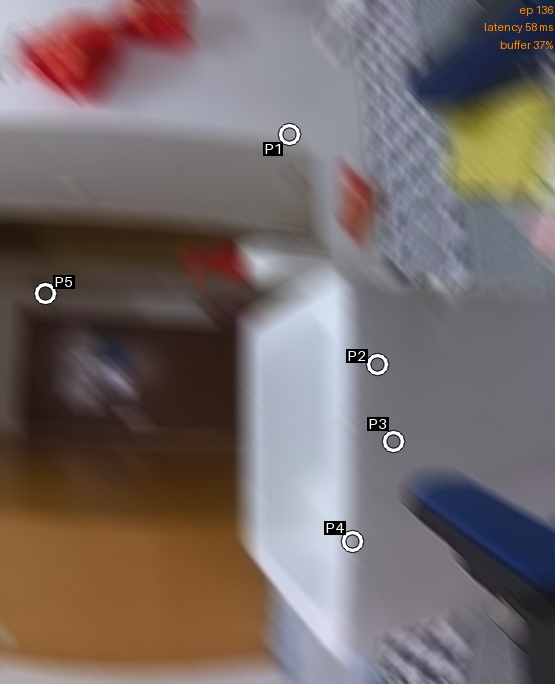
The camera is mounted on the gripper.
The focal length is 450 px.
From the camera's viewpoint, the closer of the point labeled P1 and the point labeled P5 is the point labeled P1.
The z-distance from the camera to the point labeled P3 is 180 millimetres.
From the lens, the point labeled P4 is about 170 millimetres away.
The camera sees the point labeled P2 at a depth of 182 millimetres.
